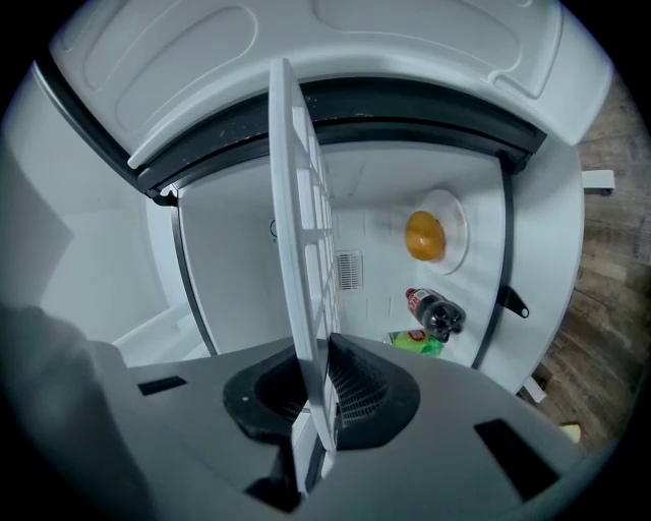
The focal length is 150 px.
**Question:** what is distance of the shelf at pixel [300, 274] to the camera
[mm] A rough figure will do. Answer in JSON.
**Answer:** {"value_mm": 66}

**Question:** I'd like the distance from the camera to point [201, 174]. [mm] A rough figure will do. Answer in JSON.
**Answer:** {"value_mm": 135}

**Question:** Distance between the shelf at pixel [300, 274] and point [270, 349] please
[mm] A rough figure will do. Answer in JSON.
**Answer:** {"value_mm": 50}

**Question:** Which of these is closer to the viewer: point [216, 259] or point [248, 167]? Answer in JSON.
**Answer:** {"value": "point [248, 167]"}

**Question:** Quick one: depth of point [270, 349]? [mm] A rough figure will do. Answer in JSON.
**Answer:** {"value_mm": 76}

**Question:** what is distance of point [372, 153] to the camera
[mm] A rough figure will do. Answer in JSON.
**Answer:** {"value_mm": 128}

